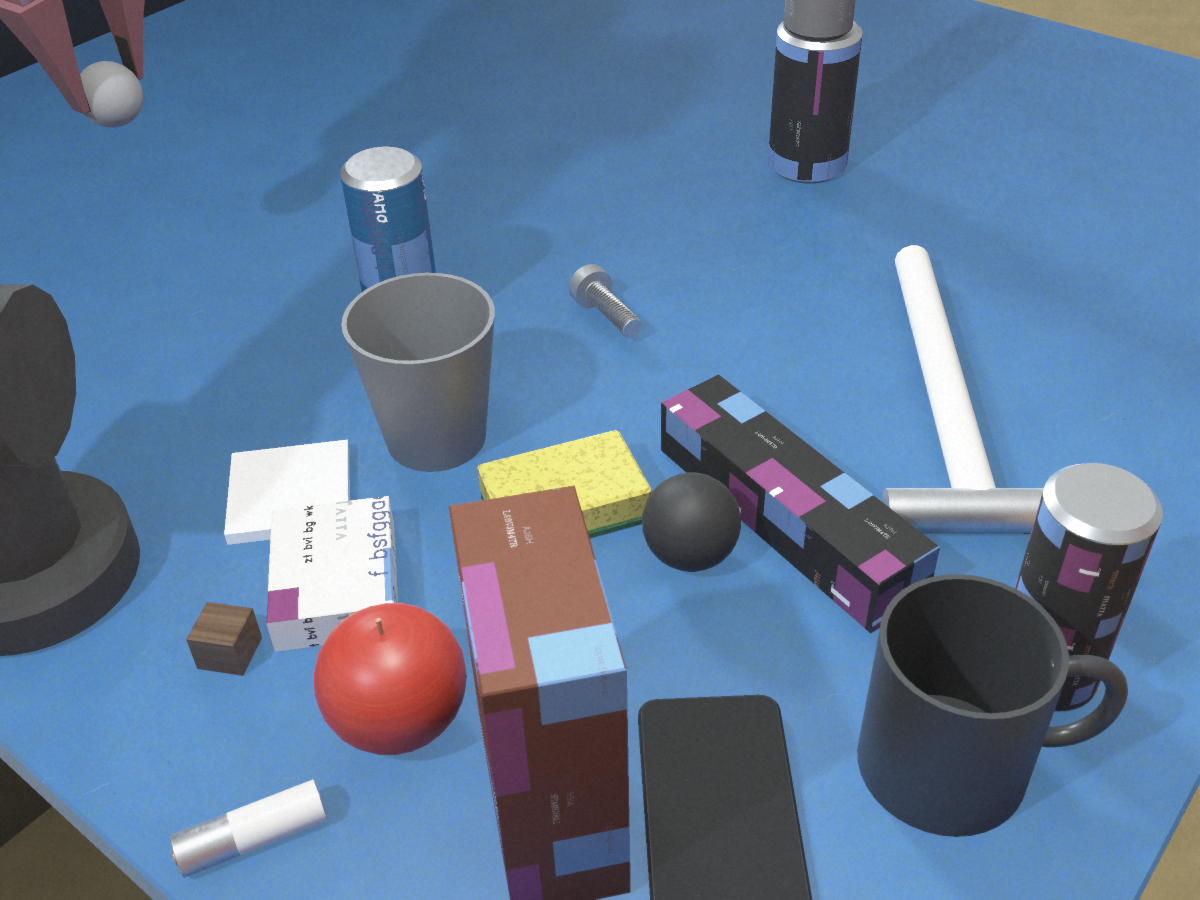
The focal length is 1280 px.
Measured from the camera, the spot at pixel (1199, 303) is 92.6 cm away.
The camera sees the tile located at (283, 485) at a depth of 79.6 cm.
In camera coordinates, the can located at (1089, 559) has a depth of 58.8 cm.
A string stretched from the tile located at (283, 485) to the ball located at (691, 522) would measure 26.2 cm.
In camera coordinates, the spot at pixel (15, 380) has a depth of 62.9 cm.
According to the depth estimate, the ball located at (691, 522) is 70.8 cm from the camera.
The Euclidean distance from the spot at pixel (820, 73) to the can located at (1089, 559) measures 53.1 cm.
